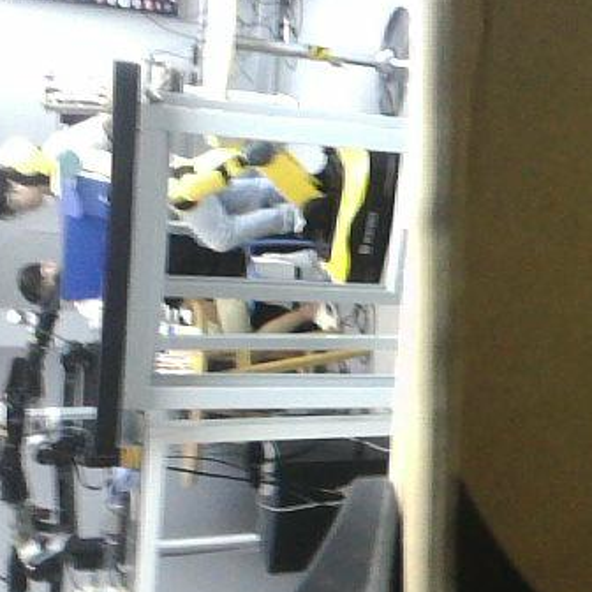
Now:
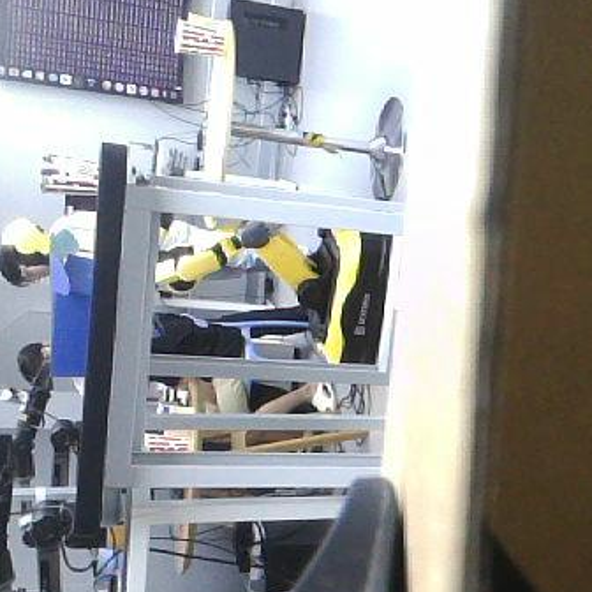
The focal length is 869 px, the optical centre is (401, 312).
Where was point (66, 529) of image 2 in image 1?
[80, 449]
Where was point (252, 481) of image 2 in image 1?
[264, 402]
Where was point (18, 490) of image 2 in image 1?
[30, 411]
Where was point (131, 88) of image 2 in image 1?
[124, 1]
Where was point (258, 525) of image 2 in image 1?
[271, 444]
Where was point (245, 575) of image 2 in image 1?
[257, 490]
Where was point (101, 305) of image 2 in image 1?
[115, 230]
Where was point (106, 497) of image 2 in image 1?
[122, 419]
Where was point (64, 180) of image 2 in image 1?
[67, 99]
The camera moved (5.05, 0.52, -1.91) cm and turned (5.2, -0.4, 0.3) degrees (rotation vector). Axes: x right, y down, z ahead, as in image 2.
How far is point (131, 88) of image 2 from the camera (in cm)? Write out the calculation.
In image 1: (124, 1)
Lens distortion: small
Without the rotation = (124, 1) rotated by (-5.2, 0.4, -0.3) degrees = (137, 89)
Parallax in x = 137 - 131 = 6 px, too small to triangulate
Depth by eye ≈ 649.6 cm
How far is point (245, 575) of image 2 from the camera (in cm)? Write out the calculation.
In image 1: (257, 490)
Lens distortion: small
Without the rotation = (257, 490) rotated by (-5.2, 0.4, -0.3) degrees = (261, 574)
Parallax in x = 261 - 245 = 16 px
Pixels from centre = 261 - 401 = -140 px
Depth = (focal length * move right - pixels from centre * move ahead) / parallax = (869 * 5.05 - (-140) * (-1.91)) / 16 = (4388.45 - 267.4) / 16 = 4121.05 / 16 = 257.6 cm
